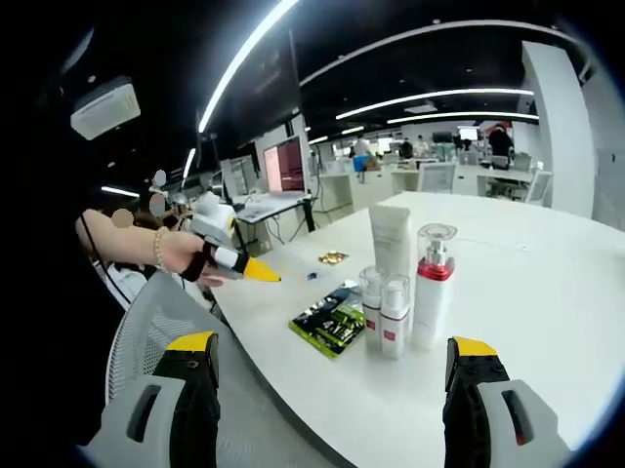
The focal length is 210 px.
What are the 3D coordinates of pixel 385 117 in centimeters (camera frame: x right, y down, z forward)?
(167.2, -344.7, 473.6)

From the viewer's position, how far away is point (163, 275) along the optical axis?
0.854 feet

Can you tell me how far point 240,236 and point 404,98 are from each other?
4767 mm

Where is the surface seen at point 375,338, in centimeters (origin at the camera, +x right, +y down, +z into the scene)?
(6.7, 12.8, 24.3)

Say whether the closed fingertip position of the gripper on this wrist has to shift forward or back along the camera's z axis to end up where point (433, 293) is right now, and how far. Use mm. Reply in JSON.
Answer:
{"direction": "forward", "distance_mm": 65}

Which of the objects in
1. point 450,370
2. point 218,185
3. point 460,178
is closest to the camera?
point 450,370

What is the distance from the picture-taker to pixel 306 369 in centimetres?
24.4

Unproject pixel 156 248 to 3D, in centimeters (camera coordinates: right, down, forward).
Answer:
(-25.9, 0.9, 23.8)

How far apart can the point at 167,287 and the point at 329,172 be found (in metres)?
3.54

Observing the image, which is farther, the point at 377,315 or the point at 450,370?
the point at 377,315

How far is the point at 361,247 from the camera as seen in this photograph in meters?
0.58

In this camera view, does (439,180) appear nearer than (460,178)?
Yes

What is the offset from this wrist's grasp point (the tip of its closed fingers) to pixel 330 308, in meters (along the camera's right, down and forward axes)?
(-0.001, 0.064, 0.228)

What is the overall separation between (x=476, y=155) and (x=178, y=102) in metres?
5.01

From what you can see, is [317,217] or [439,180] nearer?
[439,180]

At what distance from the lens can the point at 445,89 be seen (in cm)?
296.1

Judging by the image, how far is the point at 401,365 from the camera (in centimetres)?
21.9

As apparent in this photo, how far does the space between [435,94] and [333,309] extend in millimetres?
5123

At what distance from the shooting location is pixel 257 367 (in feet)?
0.84

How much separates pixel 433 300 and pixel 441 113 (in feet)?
19.49

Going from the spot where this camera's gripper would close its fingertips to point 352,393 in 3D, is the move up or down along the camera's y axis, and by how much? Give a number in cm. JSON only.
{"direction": "down", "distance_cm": 12.7}

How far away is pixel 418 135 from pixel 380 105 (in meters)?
1.35

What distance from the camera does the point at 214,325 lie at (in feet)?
1.04

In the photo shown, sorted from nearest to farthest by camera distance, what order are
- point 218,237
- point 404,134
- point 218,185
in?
point 218,237 → point 218,185 → point 404,134

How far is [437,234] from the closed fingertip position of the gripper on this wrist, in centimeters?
13.1

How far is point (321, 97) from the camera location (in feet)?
12.75

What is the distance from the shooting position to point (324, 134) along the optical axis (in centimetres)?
501.9
